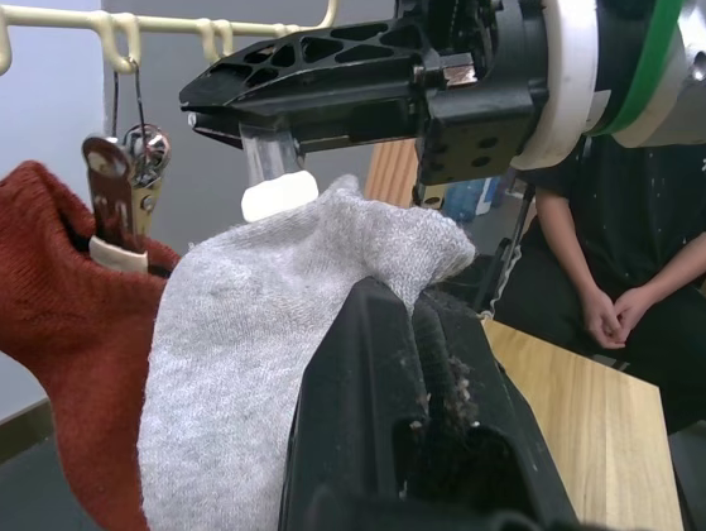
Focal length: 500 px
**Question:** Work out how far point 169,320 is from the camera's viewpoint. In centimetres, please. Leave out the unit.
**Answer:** 10.9

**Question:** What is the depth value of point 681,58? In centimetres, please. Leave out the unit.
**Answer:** 13.6

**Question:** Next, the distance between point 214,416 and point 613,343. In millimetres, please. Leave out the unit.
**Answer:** 970

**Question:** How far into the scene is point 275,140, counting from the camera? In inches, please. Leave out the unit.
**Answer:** 5.5

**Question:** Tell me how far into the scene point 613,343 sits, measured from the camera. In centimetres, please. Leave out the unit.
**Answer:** 91.1

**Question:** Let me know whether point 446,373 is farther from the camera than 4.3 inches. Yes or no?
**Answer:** no

